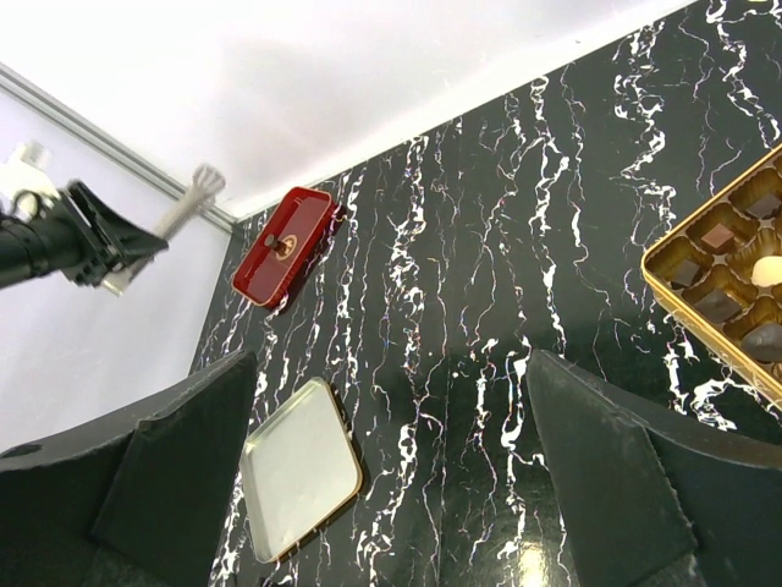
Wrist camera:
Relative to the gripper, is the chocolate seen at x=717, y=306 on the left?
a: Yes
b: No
b
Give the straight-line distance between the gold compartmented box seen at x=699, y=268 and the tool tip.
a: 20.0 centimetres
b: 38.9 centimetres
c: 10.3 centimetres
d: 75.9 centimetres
b
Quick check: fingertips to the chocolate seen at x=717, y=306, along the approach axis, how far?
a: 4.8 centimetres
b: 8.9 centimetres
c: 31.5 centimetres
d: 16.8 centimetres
d
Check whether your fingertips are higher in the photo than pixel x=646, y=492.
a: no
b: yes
b
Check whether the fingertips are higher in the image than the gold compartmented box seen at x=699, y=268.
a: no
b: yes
a
